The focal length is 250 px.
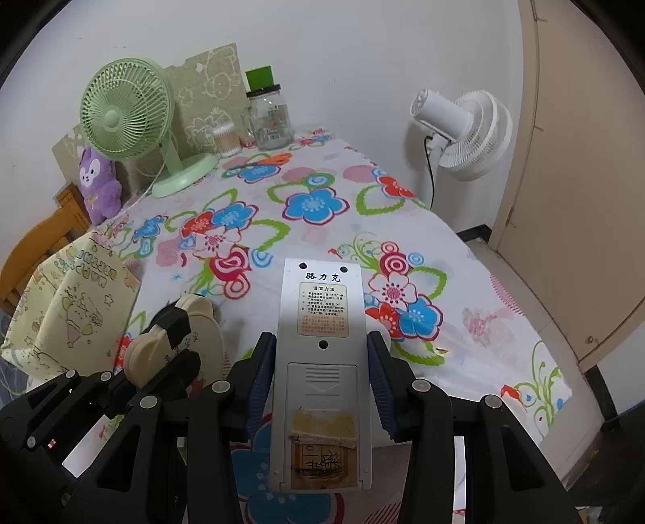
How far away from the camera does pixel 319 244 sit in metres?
0.248

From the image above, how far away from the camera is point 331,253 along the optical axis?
0.237 meters

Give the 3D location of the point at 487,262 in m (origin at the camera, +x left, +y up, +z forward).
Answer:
(-0.876, 0.074, 1.096)

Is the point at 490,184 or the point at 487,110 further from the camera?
the point at 490,184

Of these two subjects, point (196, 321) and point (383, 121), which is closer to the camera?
point (196, 321)

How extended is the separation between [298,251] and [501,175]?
3.754ft

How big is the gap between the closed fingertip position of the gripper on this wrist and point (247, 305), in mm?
104

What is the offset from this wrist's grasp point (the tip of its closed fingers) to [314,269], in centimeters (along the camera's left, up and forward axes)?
(0.5, 4.0, 0.5)

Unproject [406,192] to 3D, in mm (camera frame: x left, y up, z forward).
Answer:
(-111, 108, 295)

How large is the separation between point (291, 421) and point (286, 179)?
1.125ft

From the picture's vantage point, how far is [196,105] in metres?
0.444

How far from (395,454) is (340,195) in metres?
0.283

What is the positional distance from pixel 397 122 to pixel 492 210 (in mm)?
760

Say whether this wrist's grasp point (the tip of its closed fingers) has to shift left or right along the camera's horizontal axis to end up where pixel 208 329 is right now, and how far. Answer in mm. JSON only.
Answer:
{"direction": "left", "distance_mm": 68}

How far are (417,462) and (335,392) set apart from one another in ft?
0.182

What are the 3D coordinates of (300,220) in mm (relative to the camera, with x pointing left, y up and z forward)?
(23, 64, 279)

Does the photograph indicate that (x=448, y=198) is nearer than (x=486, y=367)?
No

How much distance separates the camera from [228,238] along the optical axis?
279mm

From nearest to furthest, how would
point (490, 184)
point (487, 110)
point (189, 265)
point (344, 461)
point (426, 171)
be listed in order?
point (344, 461) → point (189, 265) → point (487, 110) → point (426, 171) → point (490, 184)

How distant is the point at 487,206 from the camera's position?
0.993m

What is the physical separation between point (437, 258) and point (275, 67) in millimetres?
580

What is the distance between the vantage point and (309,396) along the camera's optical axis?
0.314ft

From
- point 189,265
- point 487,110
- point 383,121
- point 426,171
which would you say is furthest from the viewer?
point 426,171

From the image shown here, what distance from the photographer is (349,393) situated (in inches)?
3.88

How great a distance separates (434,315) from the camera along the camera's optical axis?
0.584 ft

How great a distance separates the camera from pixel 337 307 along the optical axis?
123 mm

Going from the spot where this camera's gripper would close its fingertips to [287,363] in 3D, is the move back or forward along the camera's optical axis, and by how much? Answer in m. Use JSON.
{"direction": "back", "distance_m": 0.025}
